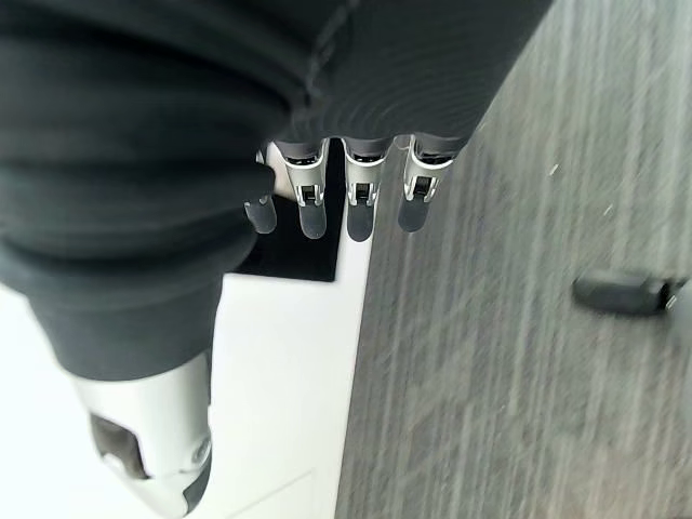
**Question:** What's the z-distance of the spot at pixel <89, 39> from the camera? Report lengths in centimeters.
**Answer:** 3.9 cm

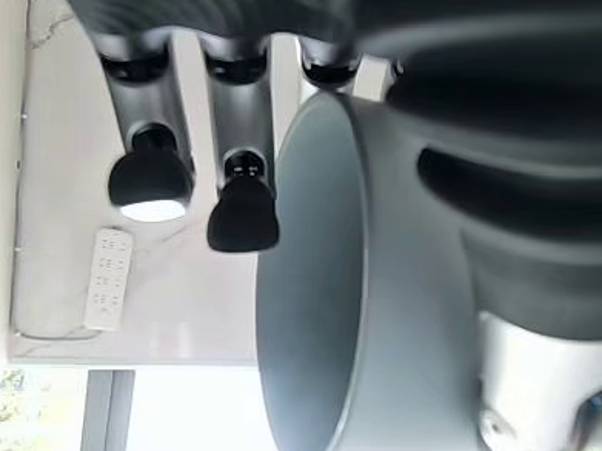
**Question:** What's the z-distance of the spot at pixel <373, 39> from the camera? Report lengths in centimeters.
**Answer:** 7.2 cm

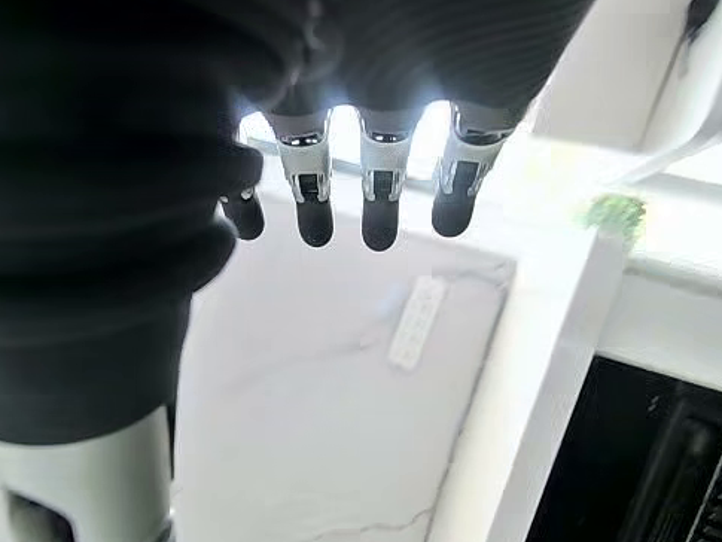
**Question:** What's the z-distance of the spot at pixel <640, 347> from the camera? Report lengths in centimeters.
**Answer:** 54.0 cm

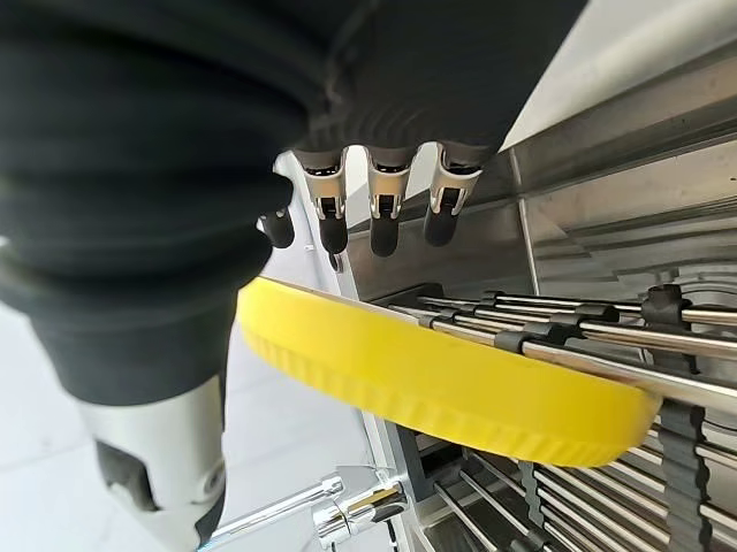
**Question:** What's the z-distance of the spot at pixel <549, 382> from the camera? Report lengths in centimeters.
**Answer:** 13.0 cm

